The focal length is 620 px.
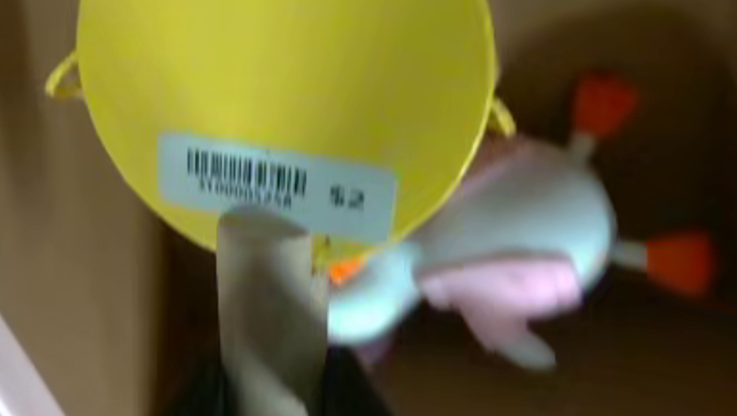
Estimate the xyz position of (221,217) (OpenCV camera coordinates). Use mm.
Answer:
(-19, 1, 77)

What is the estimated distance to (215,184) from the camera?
0.076 m

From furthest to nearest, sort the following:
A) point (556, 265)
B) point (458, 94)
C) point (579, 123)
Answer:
point (579, 123) → point (556, 265) → point (458, 94)

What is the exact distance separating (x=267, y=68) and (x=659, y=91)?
0.162 metres

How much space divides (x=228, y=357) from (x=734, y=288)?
0.573ft

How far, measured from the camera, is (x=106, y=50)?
71 mm

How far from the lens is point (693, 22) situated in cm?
18.5

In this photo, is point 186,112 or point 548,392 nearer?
point 186,112

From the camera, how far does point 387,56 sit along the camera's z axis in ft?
0.221

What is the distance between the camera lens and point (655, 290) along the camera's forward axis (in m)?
0.203

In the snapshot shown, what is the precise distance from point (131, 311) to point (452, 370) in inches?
3.82

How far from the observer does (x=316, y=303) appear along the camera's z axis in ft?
0.270

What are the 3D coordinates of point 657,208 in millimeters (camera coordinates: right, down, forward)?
(94, -1, 219)

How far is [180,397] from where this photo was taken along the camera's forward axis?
0.243ft

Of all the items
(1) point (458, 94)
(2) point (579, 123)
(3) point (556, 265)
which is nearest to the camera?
(1) point (458, 94)

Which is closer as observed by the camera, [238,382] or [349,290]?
[238,382]

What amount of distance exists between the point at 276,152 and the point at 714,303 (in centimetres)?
17.3

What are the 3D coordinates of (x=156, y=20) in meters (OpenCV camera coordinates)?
(-0.025, -0.022, 0.069)

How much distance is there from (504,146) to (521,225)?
0.023 metres

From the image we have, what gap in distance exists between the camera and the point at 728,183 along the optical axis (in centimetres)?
20.7

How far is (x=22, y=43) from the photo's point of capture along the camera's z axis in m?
0.170

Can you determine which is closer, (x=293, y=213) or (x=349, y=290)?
(x=293, y=213)
